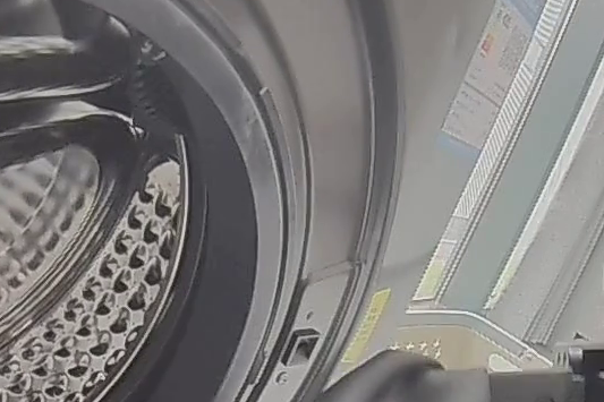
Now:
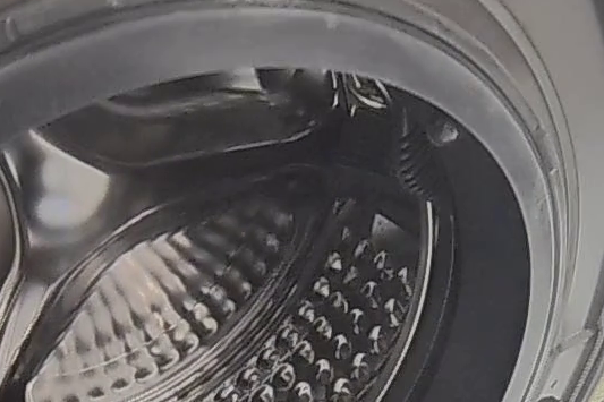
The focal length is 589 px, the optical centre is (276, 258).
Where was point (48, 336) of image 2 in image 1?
out of view
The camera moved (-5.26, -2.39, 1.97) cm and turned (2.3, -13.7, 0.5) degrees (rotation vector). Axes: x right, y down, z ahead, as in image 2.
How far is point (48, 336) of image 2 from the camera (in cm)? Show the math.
Match in image 1: out of view, so can't triangulate
Depth by eye ~ 46.4 cm
